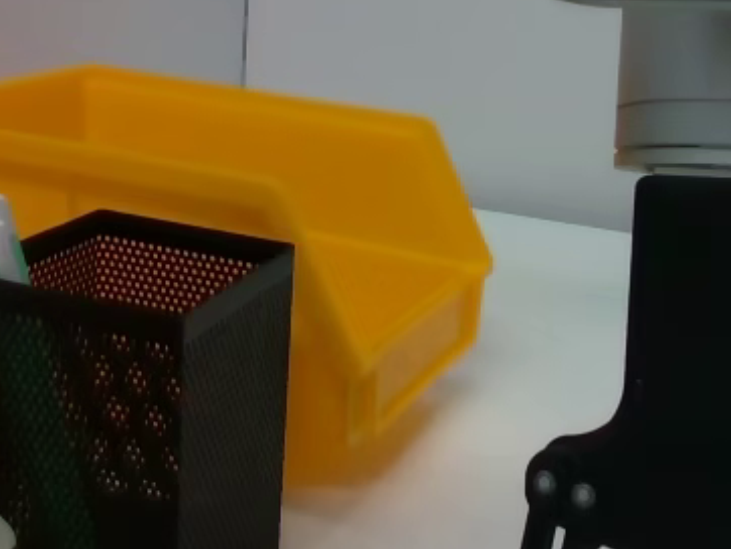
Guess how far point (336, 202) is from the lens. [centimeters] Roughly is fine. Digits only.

56

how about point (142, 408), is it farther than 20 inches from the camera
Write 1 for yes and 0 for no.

0

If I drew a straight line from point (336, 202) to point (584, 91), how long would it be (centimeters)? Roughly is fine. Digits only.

34

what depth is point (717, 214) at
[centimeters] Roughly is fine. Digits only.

24

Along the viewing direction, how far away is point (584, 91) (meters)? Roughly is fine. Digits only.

0.84

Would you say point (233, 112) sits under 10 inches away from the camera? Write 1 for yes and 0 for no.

0

